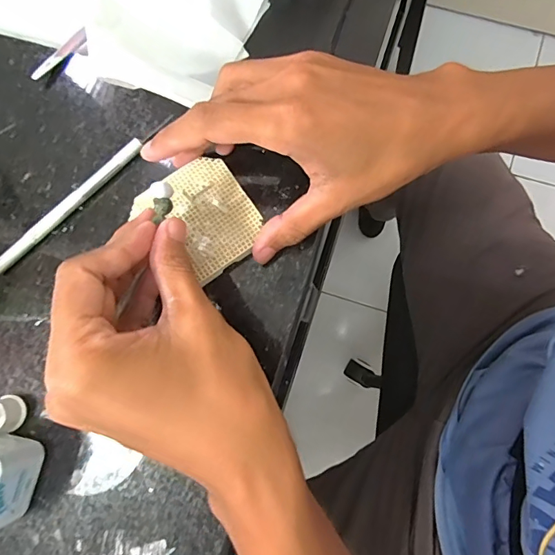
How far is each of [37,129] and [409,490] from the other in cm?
49.6

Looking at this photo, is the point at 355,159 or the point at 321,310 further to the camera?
the point at 321,310

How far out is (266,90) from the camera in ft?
0.724

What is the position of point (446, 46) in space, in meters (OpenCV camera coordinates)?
(0.452, -0.618, 1.098)

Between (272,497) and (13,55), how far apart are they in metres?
0.321

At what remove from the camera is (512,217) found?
490 mm

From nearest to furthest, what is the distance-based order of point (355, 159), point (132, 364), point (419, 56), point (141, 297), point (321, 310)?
point (132, 364), point (355, 159), point (141, 297), point (321, 310), point (419, 56)

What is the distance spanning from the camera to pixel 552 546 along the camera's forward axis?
24.7 cm

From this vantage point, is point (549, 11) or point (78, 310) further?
point (549, 11)

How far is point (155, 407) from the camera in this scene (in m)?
0.189

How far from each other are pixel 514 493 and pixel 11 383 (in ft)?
1.231

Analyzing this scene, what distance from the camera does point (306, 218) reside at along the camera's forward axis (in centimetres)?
24.3

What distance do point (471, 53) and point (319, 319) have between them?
819mm

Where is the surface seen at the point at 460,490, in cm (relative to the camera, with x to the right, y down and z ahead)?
(16.3, 18.8, 38.9)

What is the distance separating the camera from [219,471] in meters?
0.198

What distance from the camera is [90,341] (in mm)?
185

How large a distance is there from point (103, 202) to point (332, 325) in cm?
75.2

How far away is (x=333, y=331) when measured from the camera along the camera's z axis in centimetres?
98.7

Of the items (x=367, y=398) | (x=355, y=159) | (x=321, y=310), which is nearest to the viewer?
(x=355, y=159)

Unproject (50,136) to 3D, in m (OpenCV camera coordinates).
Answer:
(-0.145, -0.092, 0.300)

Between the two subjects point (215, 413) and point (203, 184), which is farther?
point (203, 184)

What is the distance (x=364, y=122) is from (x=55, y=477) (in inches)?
10.15

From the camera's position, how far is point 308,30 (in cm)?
32.0
